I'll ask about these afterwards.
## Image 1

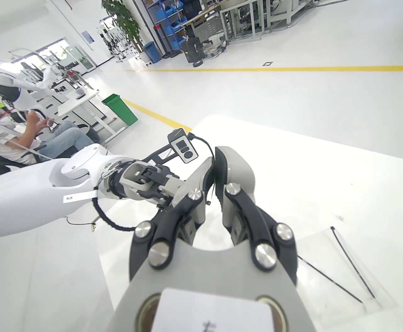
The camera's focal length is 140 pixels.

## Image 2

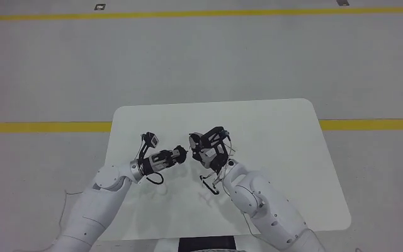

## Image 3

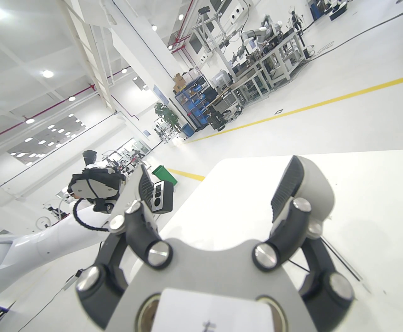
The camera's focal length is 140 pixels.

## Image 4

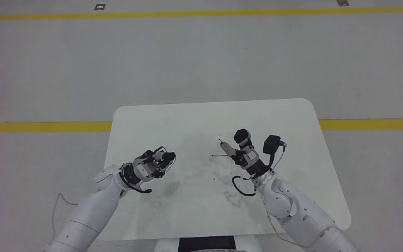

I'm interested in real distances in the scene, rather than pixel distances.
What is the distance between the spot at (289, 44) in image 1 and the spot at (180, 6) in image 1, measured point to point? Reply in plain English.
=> About 3.25 m, straight-line.
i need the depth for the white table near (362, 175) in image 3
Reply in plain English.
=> It's 0.28 m away.
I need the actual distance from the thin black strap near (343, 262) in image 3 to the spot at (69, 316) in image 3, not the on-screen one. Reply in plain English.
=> It comes to 3.09 m.
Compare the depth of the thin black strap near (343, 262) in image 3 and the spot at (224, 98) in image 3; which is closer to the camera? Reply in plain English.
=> That's the thin black strap near (343, 262) in image 3.
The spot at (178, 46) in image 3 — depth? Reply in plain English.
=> About 6.26 m.
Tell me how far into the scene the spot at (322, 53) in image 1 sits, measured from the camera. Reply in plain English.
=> Approximately 1.86 m.
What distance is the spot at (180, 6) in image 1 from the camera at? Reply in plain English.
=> About 3.67 m.
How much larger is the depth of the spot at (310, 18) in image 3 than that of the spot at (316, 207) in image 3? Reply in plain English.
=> The gap is 4.79 m.
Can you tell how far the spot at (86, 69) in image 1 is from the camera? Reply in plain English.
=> The spot at (86, 69) in image 1 sits about 4.91 m away.
